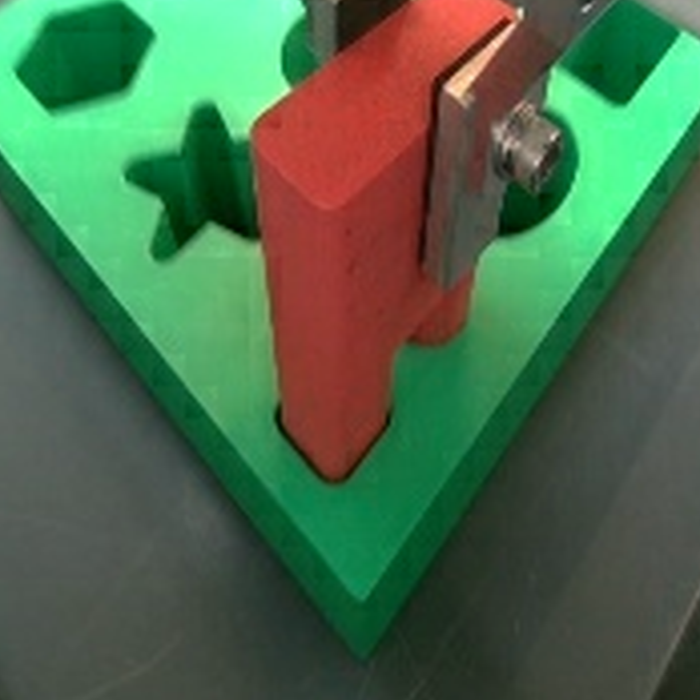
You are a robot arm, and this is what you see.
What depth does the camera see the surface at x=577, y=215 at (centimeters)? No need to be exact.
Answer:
roughly 20 centimeters
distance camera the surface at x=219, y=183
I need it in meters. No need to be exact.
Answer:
roughly 0.25 meters
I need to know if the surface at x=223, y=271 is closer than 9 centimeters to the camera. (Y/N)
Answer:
N
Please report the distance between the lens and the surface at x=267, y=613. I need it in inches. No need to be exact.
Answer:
roughly 8 inches
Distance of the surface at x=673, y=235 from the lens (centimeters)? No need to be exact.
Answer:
roughly 26 centimeters
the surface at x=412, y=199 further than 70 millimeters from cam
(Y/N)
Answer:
Y
